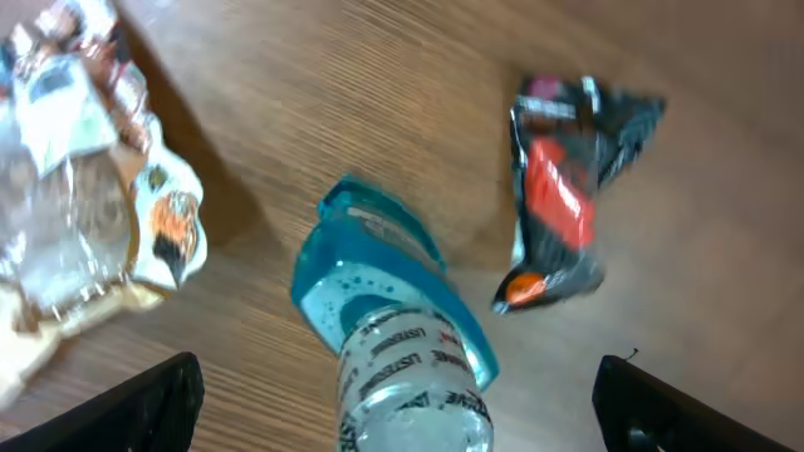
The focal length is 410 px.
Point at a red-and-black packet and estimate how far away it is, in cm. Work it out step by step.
Position in the image: (572, 188)
Edge pixels: (513, 312), (597, 80)
Size in pixels = √((597 − 513)² + (312 − 80)²) = 247 px
True size ≈ 13.8 cm
Distance = focal length × true size / size in pixels = 410 × 13.8 / 247 = 22.9 cm
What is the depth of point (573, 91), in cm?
22.7
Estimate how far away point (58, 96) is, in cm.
19.2
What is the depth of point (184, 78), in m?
0.216
